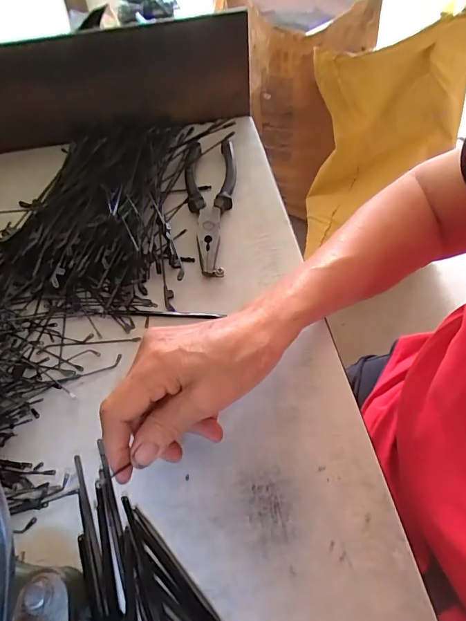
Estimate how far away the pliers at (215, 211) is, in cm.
41.3
